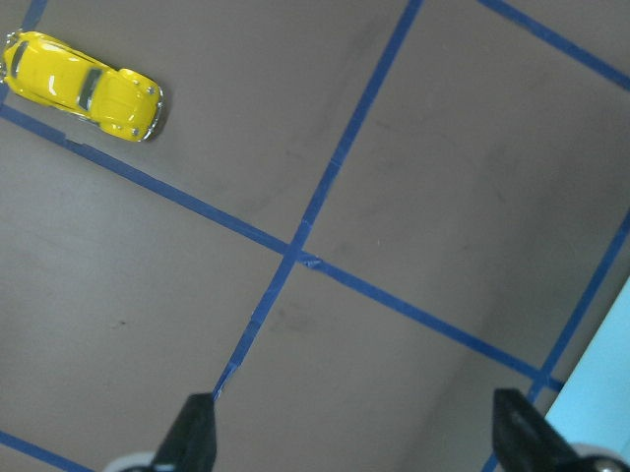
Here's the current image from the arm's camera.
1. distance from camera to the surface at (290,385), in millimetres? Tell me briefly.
Relative to the camera, the surface at (290,385) sits at a depth of 379mm.
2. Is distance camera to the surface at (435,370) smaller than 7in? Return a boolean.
False
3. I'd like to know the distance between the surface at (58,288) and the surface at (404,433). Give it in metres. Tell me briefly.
Going straight from the surface at (58,288) to the surface at (404,433) covers 0.306m.
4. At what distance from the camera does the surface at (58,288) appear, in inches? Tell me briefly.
In camera coordinates, the surface at (58,288) has a depth of 14.1in.
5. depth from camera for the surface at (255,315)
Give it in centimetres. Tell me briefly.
The estimated depth of the surface at (255,315) from the camera is 37.0cm.
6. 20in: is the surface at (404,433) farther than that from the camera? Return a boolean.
False
